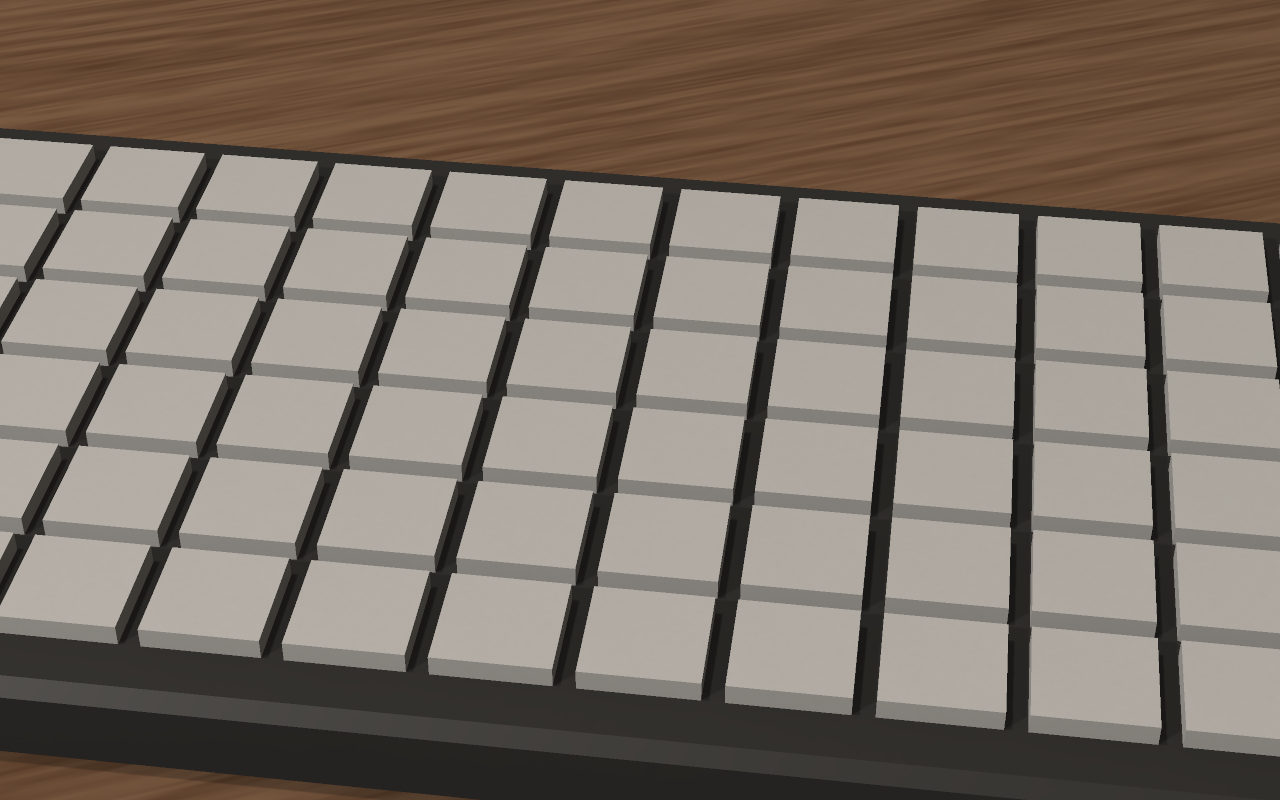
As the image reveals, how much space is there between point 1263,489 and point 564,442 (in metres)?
0.097

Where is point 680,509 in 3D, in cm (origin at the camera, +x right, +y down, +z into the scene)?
(0.6, 1.5, 33.6)

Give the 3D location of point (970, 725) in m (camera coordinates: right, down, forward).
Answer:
(0.041, 0.041, 0.308)

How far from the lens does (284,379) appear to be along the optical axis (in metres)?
0.358

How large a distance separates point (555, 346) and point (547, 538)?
0.140 ft

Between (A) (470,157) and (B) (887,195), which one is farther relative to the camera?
(A) (470,157)

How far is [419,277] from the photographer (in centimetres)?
37.8

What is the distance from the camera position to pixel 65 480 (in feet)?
1.117

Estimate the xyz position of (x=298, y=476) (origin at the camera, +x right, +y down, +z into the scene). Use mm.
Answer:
(-47, 11, 341)

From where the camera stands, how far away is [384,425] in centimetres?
35.0

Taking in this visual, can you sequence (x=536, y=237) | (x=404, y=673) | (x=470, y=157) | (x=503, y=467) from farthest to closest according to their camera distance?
(x=470, y=157)
(x=536, y=237)
(x=503, y=467)
(x=404, y=673)

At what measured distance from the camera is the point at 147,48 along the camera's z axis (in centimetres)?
46.6

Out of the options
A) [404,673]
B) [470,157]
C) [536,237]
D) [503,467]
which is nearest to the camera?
[404,673]

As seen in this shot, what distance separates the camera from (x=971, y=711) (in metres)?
0.306

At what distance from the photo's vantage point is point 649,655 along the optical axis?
1.028 feet

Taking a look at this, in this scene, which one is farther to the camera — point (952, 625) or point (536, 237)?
point (536, 237)

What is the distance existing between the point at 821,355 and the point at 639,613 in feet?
0.201

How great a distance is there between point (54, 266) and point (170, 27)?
0.343 ft

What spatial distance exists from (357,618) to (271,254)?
0.084 metres

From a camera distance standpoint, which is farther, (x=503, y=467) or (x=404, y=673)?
(x=503, y=467)

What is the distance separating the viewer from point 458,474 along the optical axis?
34.4 centimetres

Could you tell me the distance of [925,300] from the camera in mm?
374

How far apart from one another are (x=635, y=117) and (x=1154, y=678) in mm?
174
